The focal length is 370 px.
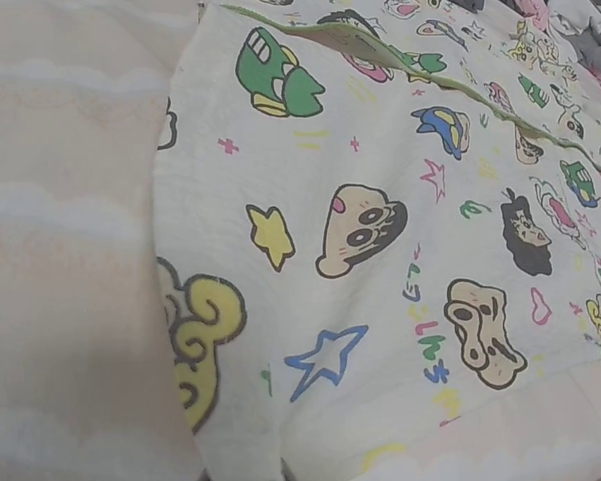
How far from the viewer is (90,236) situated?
0.112 metres

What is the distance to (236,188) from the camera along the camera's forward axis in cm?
11.9

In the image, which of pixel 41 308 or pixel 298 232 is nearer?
pixel 41 308

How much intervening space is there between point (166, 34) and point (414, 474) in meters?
0.247

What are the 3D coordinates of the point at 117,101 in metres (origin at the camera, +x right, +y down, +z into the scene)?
(-0.082, -0.065, 0.150)

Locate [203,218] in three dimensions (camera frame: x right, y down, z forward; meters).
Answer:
(-0.030, -0.007, 0.110)

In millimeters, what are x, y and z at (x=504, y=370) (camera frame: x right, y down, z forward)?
(85, 51, 137)

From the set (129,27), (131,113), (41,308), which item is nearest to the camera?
(41,308)

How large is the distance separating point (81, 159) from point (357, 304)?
4.62 inches

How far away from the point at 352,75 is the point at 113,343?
166 mm

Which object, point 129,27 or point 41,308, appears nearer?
point 41,308

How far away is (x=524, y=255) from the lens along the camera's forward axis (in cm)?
18.3

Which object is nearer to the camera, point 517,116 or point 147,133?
point 147,133

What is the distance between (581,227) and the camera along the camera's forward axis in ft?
0.798

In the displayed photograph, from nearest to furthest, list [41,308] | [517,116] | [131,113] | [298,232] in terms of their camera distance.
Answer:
[41,308]
[298,232]
[131,113]
[517,116]

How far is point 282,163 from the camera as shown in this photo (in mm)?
134

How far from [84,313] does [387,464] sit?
0.114 metres

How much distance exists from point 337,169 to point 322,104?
0.033 meters

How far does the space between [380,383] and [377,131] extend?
0.381 ft

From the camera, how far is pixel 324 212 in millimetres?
138

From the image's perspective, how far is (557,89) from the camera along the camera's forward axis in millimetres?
418

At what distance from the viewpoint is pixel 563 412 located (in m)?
0.161

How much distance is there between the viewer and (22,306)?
0.092 m
